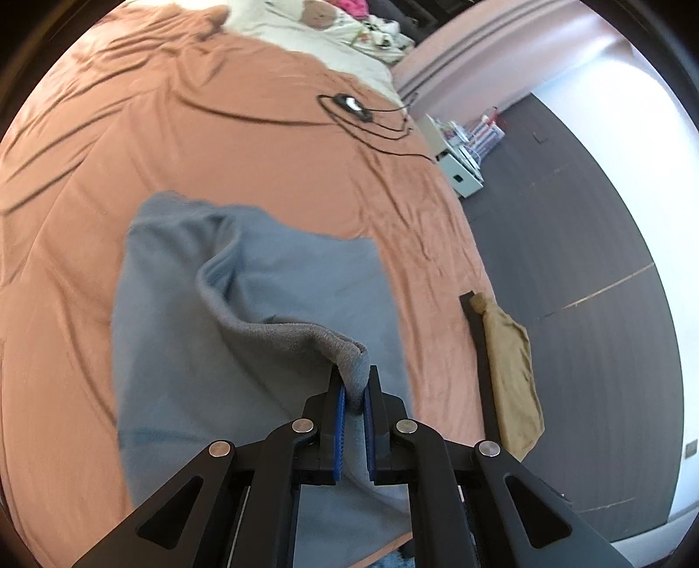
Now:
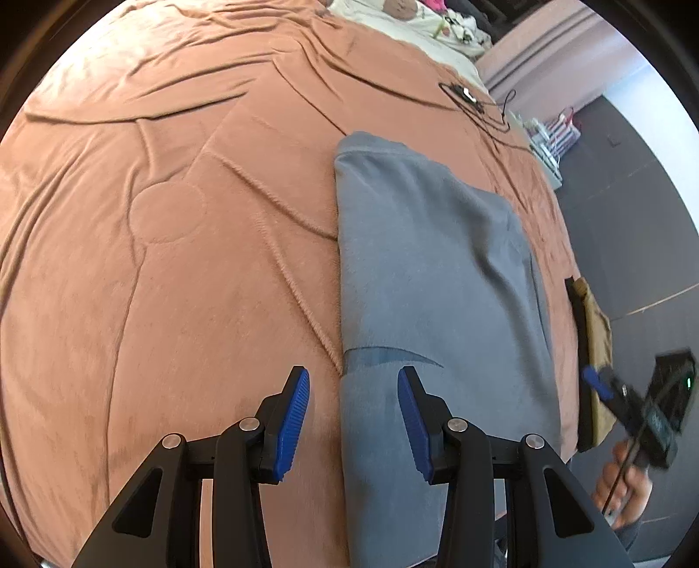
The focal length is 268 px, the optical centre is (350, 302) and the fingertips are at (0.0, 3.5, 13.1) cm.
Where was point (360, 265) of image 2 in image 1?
[119, 355]
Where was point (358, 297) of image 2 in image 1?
[118, 385]
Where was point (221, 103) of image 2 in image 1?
[61, 180]
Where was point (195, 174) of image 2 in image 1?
[24, 275]
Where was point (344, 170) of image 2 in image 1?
[128, 247]
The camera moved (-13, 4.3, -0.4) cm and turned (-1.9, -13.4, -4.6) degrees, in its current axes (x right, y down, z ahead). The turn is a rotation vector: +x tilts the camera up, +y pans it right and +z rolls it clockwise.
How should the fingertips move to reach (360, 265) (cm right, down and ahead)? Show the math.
Same point in image 1: (119, 355)
Lens distortion: too large to triangulate
Estimated depth: about 16.9 cm
Right of the camera = (x - centre x) * depth / focal length = (360 - 350) * 16.9 / 268 = 0.6 cm
Down from the camera = (y - centre y) * depth / focal length = (265 - 302) * 16.9 / 268 = -2.3 cm
From the fingertips = (right, down, depth) - fingertips = (0.6, -2.3, 16.9) - (0.0, 3.5, 13.1) = (0.6, -5.8, 3.8) cm
Is that point where the fingertips would close? no
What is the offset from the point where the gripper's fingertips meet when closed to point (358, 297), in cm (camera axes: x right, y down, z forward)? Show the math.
Same point in image 1: (118, 385)
Lens distortion: too large to triangulate
Estimated depth: about 16.0 cm
Right of the camera = (x - centre x) * depth / focal length = (358 - 350) * 16.0 / 268 = 0.5 cm
Down from the camera = (y - centre y) * depth / focal length = (297 - 302) * 16.0 / 268 = -0.3 cm
From the fingertips = (right, down, depth) - fingertips = (0.5, -0.3, 16.0) - (0.0, 3.5, 13.1) = (0.5, -3.8, 2.9) cm
Is that point where the fingertips would close? no
